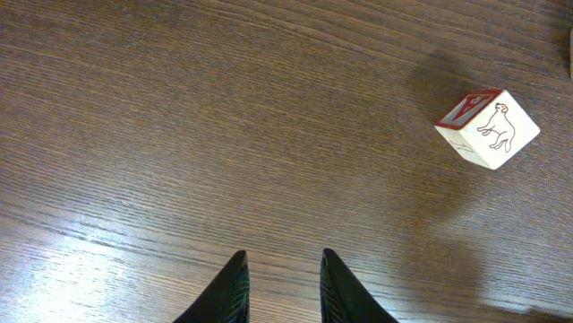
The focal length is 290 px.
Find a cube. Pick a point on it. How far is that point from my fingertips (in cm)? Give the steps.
Where the fingertips would meet: at (284, 265), depth: about 9.5 cm
Cube: at (488, 128), depth: about 14.7 cm
Forward = object depth - fingertip depth = 14.7 - 9.5 = 5.2 cm
Right of the fingertips: about 10.4 cm
Down from the fingertips: about -5.1 cm
Distance = sqrt(forward^2 + right^2 + down^2) = sqrt(5.2^2 + 10.4^2 + (-5.1)^2) = 12.7 cm
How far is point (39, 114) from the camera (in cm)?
18.3
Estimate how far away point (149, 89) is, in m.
0.178
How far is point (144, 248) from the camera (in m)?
0.201
